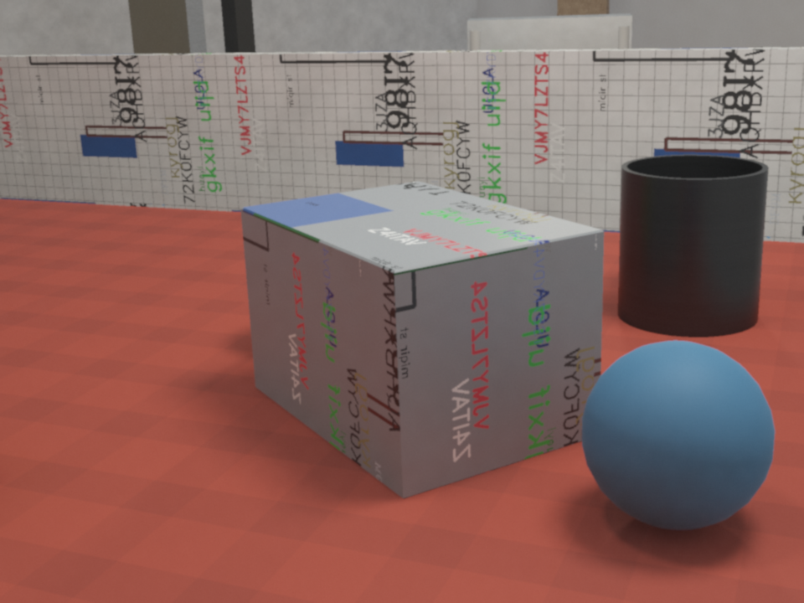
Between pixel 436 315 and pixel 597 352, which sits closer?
pixel 436 315

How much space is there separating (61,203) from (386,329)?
687 mm

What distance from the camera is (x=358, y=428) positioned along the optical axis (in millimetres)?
424

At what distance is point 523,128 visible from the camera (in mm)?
1032

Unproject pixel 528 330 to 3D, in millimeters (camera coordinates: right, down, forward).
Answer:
(50, 12, 414)

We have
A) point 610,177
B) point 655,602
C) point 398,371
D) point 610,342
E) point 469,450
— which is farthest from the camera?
point 610,177

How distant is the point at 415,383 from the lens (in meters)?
0.391

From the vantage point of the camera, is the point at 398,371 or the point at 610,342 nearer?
the point at 398,371

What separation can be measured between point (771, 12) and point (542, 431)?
310.7 cm

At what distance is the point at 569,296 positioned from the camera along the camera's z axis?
0.421m

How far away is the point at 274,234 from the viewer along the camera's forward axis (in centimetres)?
46.2

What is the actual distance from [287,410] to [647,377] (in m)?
0.194

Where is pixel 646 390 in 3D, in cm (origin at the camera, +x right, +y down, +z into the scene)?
(8.2, 3.0, 34.8)

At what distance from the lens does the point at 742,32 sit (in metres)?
3.287

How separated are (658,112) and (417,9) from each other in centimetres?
328.8

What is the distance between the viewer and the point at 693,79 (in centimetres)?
95.8

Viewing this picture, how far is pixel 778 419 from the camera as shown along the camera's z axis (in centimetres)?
46.1

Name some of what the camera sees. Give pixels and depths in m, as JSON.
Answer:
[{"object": "mug", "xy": [691, 244], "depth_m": 0.552}]
